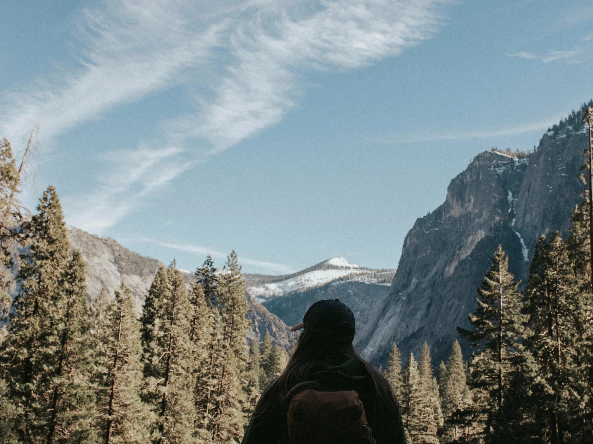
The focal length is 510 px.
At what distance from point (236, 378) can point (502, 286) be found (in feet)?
61.4

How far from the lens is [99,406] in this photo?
75.5ft

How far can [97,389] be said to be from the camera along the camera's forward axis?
75.8 feet

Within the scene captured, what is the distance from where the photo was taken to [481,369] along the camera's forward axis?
23.2 meters

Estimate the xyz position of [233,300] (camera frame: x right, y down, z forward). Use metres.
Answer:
(-5.00, 6.29, 41.07)

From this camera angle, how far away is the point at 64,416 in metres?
19.8

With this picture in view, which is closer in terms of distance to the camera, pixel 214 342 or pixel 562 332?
pixel 562 332

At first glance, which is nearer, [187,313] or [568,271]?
[568,271]

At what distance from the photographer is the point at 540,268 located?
2595 centimetres

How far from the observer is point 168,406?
27760 millimetres

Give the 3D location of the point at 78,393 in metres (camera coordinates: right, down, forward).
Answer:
(-8.41, 6.67, 20.19)

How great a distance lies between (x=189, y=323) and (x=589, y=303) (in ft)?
77.1

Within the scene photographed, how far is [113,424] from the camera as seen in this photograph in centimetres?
2314

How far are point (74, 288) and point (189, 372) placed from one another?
11879mm

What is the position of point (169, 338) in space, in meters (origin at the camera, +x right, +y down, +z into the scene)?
(-7.00, 6.49, 28.61)

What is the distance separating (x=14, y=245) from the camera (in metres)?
21.9

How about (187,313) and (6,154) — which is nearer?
(6,154)

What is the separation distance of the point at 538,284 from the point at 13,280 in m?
24.5

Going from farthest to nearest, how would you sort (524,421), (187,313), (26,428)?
1. (187,313)
2. (26,428)
3. (524,421)

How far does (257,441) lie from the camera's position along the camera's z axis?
8.79 feet

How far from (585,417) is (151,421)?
2081cm

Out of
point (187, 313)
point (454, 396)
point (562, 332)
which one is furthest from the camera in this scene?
point (454, 396)

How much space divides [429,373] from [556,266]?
1888 inches
